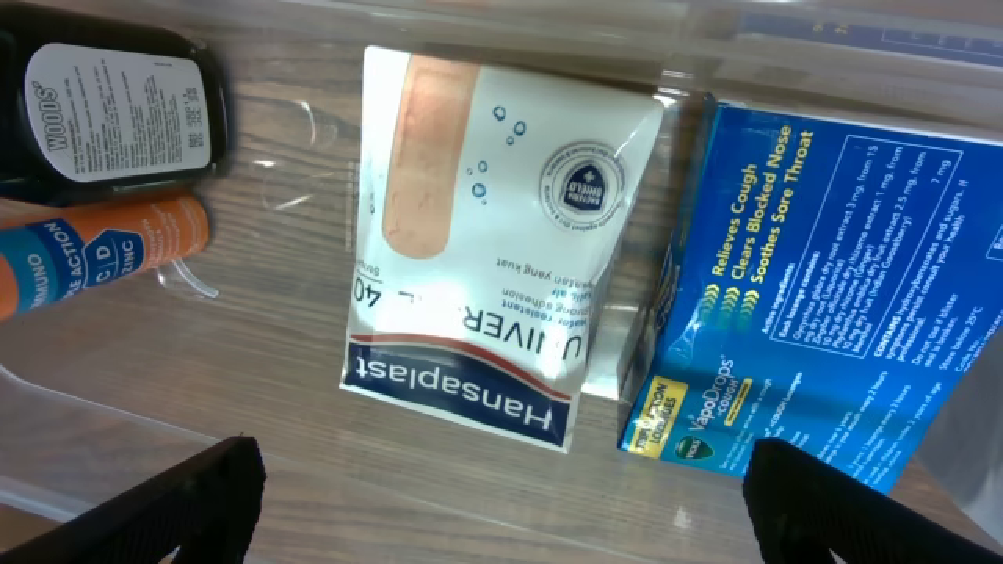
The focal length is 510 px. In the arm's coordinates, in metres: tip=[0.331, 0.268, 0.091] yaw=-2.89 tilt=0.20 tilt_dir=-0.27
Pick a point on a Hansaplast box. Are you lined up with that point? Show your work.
Hansaplast box: pixel (488, 235)
Going straight down, the gripper lands at: (530, 343)
Error right in the picture ≈ -0.012 m
Error up in the picture ≈ 0.030 m
Picture right, in the arm's axes = (cos(yaw), sin(yaw)) = (cos(-2.89), sin(-2.89)) = (-0.969, -0.249)
Picture up, in the arm's axes = (-sin(yaw), cos(yaw)) = (0.249, -0.969)
Move = error right × picture right + error up × picture up = -0.012 × (-0.969, -0.249) + 0.030 × (0.249, -0.969) = (0.019, -0.026) m
Goal = tip + move = (0.331, 0.268) + (0.019, -0.026) = (0.350, 0.242) m
Length of the move = √(0.019² + (-0.026)²) = 0.032 m
Lined up (within 0.02 m)? 0.032 ≥ 0.02, so no
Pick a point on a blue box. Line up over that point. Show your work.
Blue box: pixel (829, 282)
Going straight down, the gripper lands at: (530, 343)
Error right in the picture ≈ 0.075 m
Error up in the picture ≈ 0.023 m
Picture right, in the arm's axes = (cos(yaw), sin(yaw)) = (cos(-2.89), sin(-2.89)) = (-0.969, -0.249)
Picture up, in the arm's axes = (-sin(yaw), cos(yaw)) = (0.249, -0.969)
Move = error right × picture right + error up × picture up = 0.075 × (-0.969, -0.249) + 0.023 × (0.249, -0.969) = (-0.067, -0.041) m
Goal = tip + move = (0.331, 0.268) + (-0.067, -0.041) = (0.264, 0.227) m
Length of the move = √((-0.067)² + (-0.041)²) = 0.079 m
Lined up to begin with (within 0.02 m)? 0.079 ≥ 0.02, so no
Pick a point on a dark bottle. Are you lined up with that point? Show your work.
Dark bottle: pixel (108, 102)
Going straight down, the gripper lands at: (530, 343)
Error right in the picture ≈ -0.127 m
Error up in the picture ≈ 0.065 m
Picture right, in the arm's axes = (cos(yaw), sin(yaw)) = (cos(-2.89), sin(-2.89)) = (-0.969, -0.249)
Picture up, in the arm's axes = (-sin(yaw), cos(yaw)) = (0.249, -0.969)
Move = error right × picture right + error up × picture up = -0.127 × (-0.969, -0.249) + 0.065 × (0.249, -0.969) = (0.139, -0.031) m
Goal = tip + move = (0.331, 0.268) + (0.139, -0.031) = (0.470, 0.237) m
Length of the move = √(0.139² + (-0.031)²) = 0.142 m
Lined up (within 0.02 m)? 0.142 ≥ 0.02, so no
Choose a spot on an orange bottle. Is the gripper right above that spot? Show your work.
Orange bottle: pixel (94, 257)
Going straight down, the gripper lands at: (530, 343)
Error right in the picture ≈ -0.139 m
Error up in the picture ≈ 0.018 m
Picture right, in the arm's axes = (cos(yaw), sin(yaw)) = (cos(-2.89), sin(-2.89)) = (-0.969, -0.249)
Picture up, in the arm's axes = (-sin(yaw), cos(yaw)) = (0.249, -0.969)
Move = error right × picture right + error up × picture up = -0.139 × (-0.969, -0.249) + 0.018 × (0.249, -0.969) = (0.139, 0.017) m
Goal = tip + move = (0.331, 0.268) + (0.139, 0.017) = (0.470, 0.285) m
Length of the move = √(0.139² + 0.017²) = 0.140 m
Lined up (within 0.02 m)? 0.140 ≥ 0.02, so no
